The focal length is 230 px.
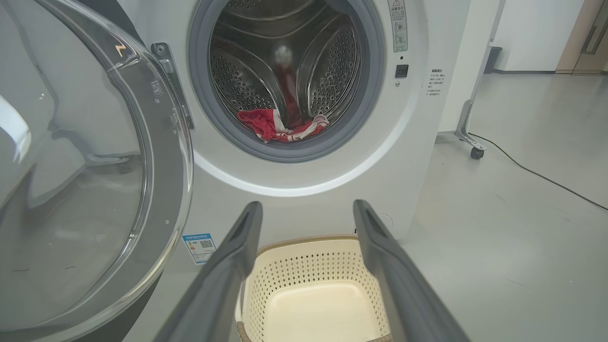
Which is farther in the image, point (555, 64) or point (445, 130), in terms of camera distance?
point (555, 64)

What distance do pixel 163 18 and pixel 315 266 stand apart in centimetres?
51.5

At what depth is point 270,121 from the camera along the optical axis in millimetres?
484

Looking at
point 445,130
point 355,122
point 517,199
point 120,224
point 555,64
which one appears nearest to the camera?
point 120,224

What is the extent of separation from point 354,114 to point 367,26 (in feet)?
0.461

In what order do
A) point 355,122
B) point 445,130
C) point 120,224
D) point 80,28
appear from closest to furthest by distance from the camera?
point 80,28 < point 120,224 < point 355,122 < point 445,130

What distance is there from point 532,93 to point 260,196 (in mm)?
2617

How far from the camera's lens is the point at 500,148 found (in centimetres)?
109.2

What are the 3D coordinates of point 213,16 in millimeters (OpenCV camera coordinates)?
(-126, -217, 320)

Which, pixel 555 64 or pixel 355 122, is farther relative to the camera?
pixel 555 64

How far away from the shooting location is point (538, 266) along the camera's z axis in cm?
55.6

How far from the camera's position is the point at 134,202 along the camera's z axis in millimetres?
274

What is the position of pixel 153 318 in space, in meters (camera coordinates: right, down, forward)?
(-0.320, 0.321, 0.490)

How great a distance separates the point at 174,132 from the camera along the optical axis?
26.3cm

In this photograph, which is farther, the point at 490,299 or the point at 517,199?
the point at 517,199

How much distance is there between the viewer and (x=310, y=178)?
0.483 m

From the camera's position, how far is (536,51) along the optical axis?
2.437 meters

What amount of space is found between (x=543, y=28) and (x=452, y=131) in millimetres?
2569

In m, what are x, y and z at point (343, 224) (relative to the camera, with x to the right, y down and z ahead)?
(0.097, 0.132, 0.547)

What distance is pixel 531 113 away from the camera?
4.862 feet

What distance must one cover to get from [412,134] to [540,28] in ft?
10.976

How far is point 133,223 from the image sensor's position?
271mm

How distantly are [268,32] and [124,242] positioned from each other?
1.931 feet
